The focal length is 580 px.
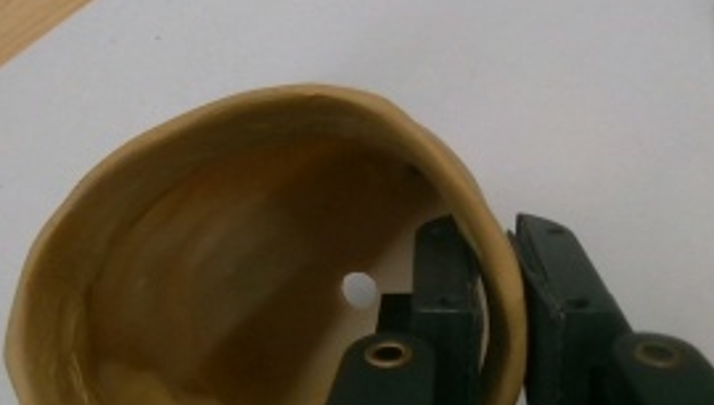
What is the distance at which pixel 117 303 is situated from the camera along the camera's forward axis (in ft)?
0.439

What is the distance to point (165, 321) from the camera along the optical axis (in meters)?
0.142

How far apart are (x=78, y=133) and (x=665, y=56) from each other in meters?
0.248

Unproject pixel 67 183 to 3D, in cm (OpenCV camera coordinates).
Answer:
(-11.8, -0.7, 25.5)

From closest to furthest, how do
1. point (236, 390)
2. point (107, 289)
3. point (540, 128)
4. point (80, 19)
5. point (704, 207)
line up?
1. point (107, 289)
2. point (236, 390)
3. point (704, 207)
4. point (540, 128)
5. point (80, 19)

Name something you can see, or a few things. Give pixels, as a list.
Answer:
- wooden bowl (255,297)

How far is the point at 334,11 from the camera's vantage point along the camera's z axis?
26.7 cm

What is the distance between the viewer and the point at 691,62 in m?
0.213

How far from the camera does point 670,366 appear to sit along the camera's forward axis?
2.50 inches

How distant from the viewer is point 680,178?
0.631 ft

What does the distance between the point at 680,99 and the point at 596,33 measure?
0.045 m

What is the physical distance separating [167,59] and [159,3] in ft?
0.121

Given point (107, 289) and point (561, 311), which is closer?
point (561, 311)

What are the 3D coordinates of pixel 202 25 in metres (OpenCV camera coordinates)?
(-0.070, -0.082, 0.281)

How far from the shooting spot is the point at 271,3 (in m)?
0.278

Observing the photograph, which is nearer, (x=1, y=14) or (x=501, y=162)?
(x=501, y=162)

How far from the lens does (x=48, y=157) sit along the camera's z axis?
0.865 ft

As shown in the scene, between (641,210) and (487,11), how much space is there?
11.1 centimetres
